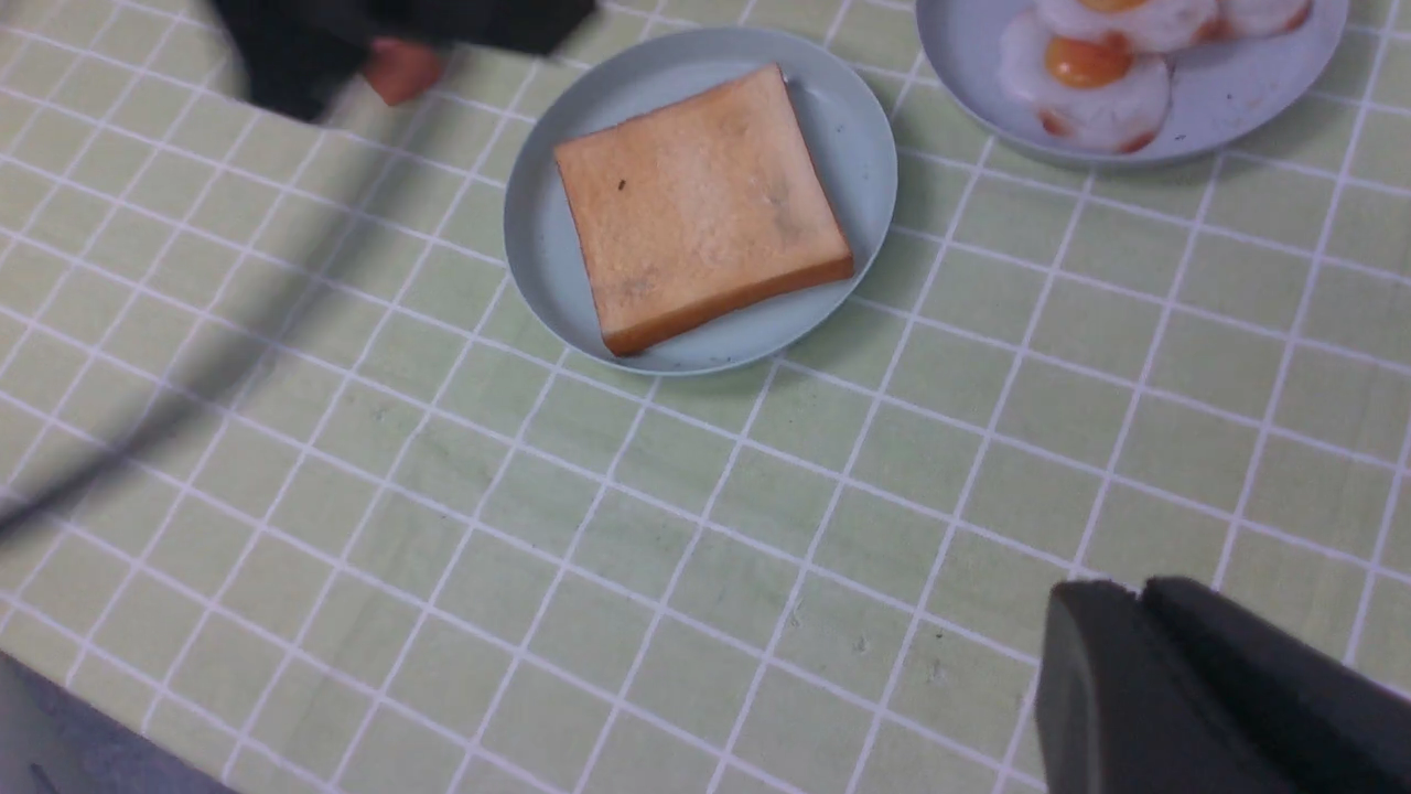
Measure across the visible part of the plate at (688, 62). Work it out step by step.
Physical size ≈ 18.5 cm
Opposite edges: (505, 201), (894, 201)
Size in pixels = 894 - 505 = 389 px
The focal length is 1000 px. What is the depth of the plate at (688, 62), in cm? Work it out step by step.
Distance from the camera = focal length · physical size / size in pixels = 1000 · 18.5 / 389 = 47.6 cm
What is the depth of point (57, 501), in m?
0.492
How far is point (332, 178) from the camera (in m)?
0.533
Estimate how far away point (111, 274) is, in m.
0.539
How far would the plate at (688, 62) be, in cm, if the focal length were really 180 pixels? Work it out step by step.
Distance from the camera = focal length · physical size / size in pixels = 180 · 18.5 / 389 = 8.6 cm
